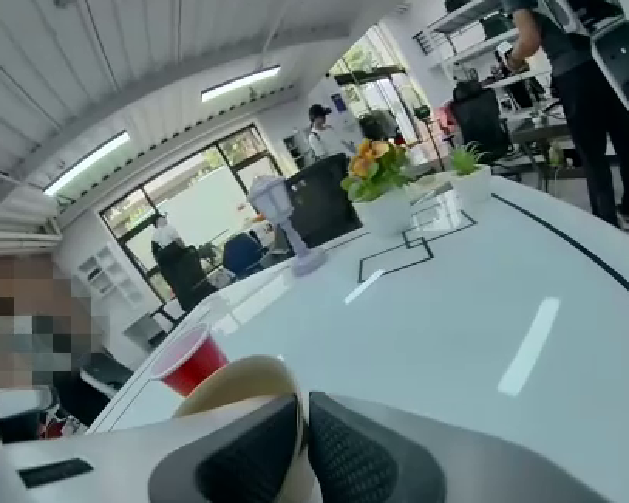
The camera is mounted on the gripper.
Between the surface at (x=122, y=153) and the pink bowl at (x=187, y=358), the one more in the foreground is the pink bowl at (x=187, y=358).
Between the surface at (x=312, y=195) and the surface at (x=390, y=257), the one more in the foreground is the surface at (x=390, y=257).
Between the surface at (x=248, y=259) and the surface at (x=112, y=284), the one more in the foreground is the surface at (x=248, y=259).
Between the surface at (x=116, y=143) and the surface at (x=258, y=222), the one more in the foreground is the surface at (x=116, y=143).
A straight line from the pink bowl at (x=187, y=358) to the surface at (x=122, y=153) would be 4.2 m long.
